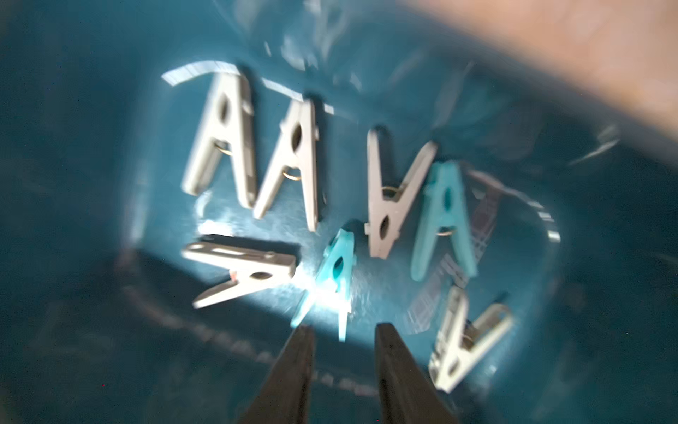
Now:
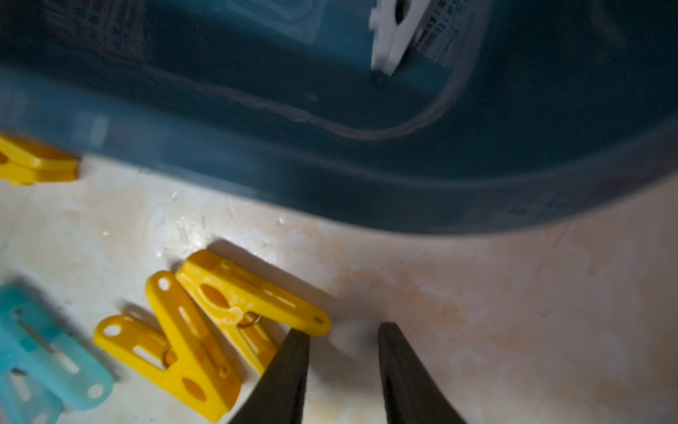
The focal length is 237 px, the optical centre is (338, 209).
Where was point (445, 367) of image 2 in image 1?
out of view
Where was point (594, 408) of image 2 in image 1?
out of view
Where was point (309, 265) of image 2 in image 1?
out of view
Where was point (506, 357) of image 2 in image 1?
out of view
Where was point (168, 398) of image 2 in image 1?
out of view
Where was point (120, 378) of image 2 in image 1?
out of view
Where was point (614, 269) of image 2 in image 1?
out of view
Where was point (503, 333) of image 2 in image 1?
out of view
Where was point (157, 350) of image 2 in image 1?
out of view
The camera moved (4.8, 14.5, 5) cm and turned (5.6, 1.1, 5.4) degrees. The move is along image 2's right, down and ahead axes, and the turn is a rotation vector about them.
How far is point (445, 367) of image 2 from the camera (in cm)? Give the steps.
Same point in image 1: out of view, so can't triangulate
Depth by eye ≈ 10.1 cm
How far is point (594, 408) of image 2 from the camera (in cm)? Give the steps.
Same point in image 1: out of view, so can't triangulate
Depth by eye ≈ 10.5 cm
